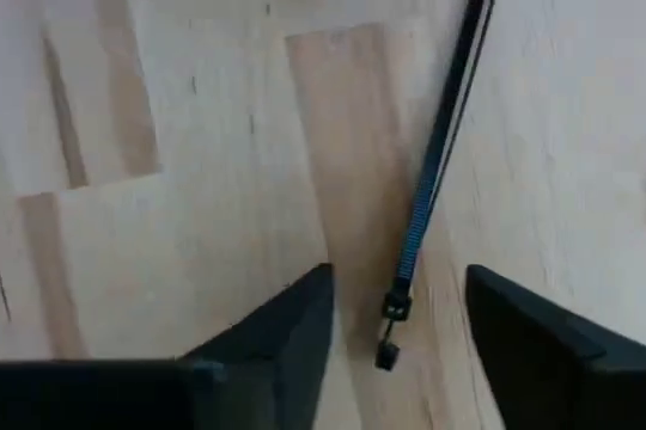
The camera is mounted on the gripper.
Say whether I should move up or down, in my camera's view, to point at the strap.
down
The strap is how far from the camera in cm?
12
